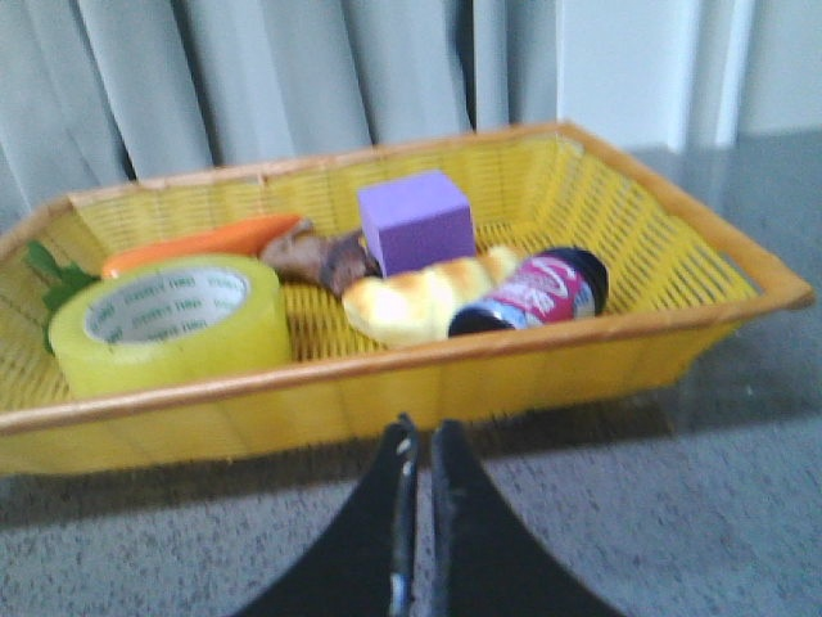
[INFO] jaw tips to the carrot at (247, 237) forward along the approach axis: 13.0 in
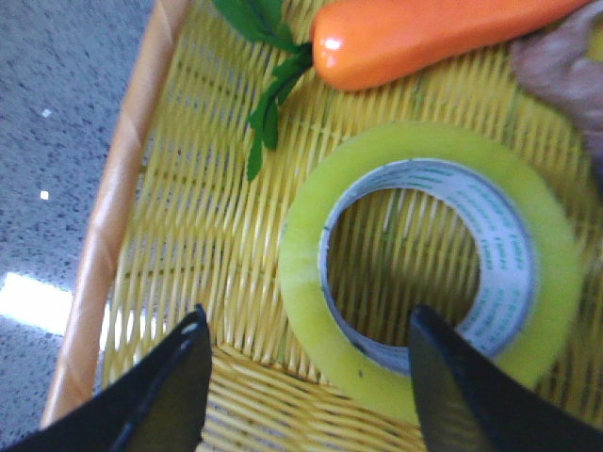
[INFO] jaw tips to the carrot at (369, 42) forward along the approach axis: 4.7 in
